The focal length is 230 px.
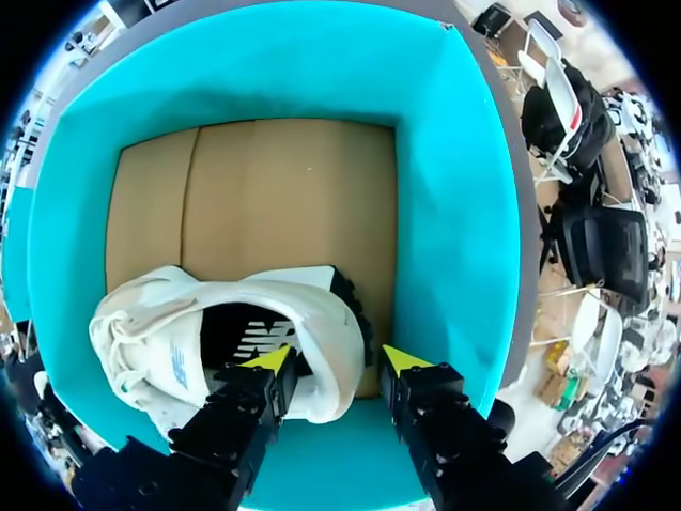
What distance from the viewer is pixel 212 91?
0.14 meters

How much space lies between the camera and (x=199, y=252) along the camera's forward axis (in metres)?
0.19

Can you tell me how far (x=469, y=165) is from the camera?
0.10 m

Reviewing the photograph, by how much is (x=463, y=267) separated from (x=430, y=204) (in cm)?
5.4

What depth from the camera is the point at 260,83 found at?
0.456 feet

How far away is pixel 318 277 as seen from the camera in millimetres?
177

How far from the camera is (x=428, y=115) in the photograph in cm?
13.1

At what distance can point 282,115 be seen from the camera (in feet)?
0.62

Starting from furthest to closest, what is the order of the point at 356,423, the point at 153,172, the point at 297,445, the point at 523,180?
the point at 523,180, the point at 153,172, the point at 356,423, the point at 297,445

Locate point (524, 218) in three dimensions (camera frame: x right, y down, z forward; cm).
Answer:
(24.8, -5.2, 22.8)

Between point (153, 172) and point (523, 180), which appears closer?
point (153, 172)

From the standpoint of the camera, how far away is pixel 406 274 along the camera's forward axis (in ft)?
0.59

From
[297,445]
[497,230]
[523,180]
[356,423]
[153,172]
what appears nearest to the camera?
[497,230]

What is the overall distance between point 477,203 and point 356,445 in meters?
0.18

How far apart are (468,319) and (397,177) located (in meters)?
0.15

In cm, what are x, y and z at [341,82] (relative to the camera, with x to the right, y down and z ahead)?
(0.1, -14.0, 14.4)

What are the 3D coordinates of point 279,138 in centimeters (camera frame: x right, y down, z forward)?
(-5.9, -11.5, 19.5)

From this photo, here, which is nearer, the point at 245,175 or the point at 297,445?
the point at 297,445

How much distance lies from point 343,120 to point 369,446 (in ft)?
0.96

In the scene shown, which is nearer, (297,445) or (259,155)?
(297,445)

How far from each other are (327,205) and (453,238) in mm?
118

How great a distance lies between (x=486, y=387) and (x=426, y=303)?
7.6 cm

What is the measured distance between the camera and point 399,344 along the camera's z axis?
0.600ft
